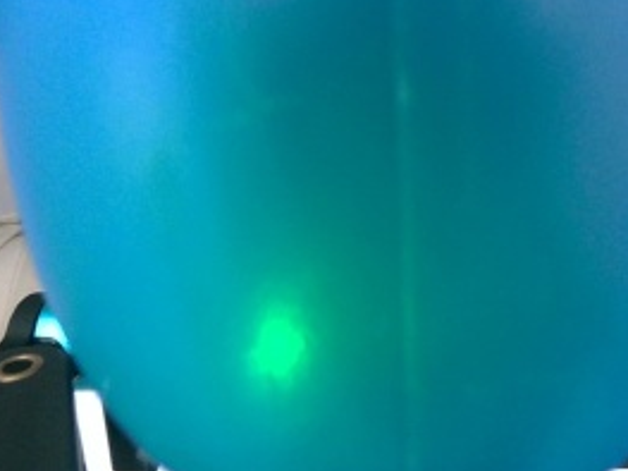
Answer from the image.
3D dist pixel (20, 366) to pixel (356, 84) = 62 mm
pixel (356, 84) vs pixel (20, 366) nearer = pixel (356, 84)
depth at pixel (25, 426) = 63 mm
